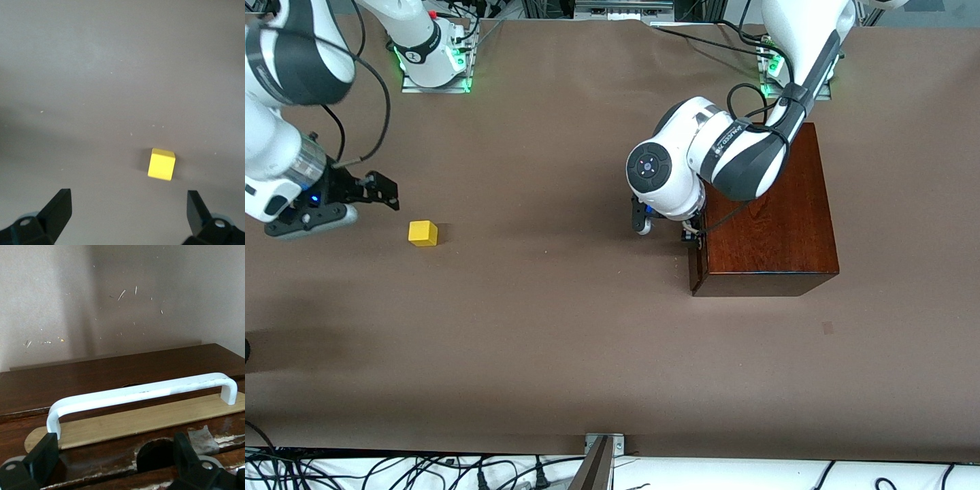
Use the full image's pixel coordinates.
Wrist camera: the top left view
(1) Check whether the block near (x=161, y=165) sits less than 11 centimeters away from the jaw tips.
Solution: No.
